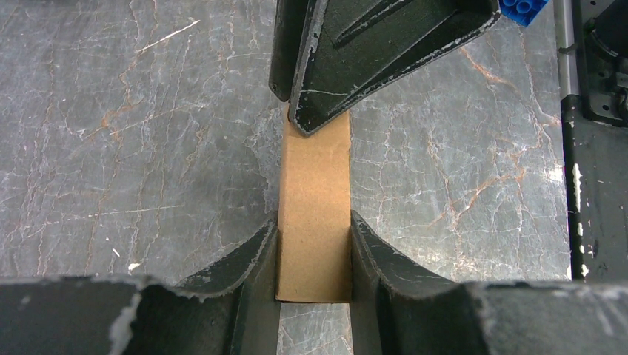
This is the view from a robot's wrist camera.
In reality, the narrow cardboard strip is 27 millimeters wide.
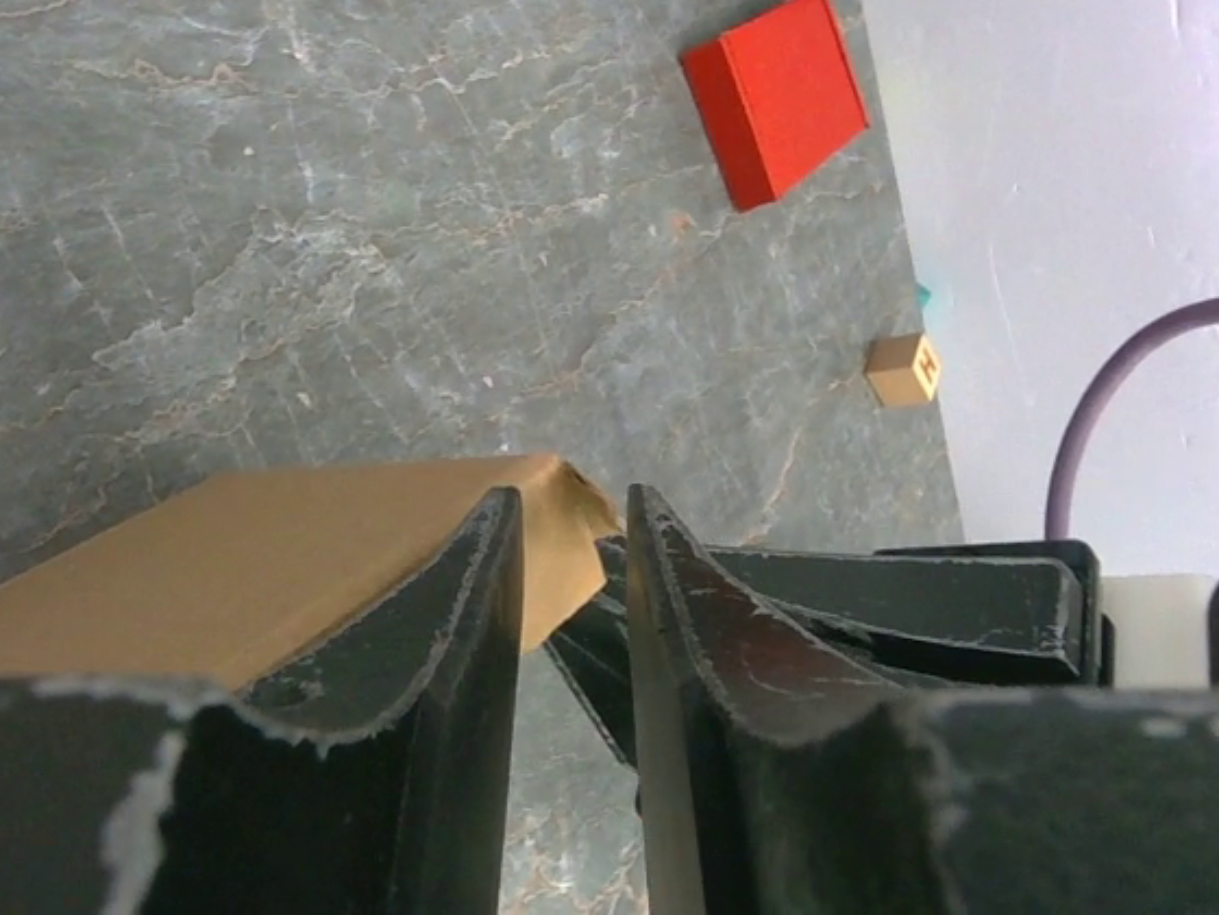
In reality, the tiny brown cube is 41 millimeters wide.
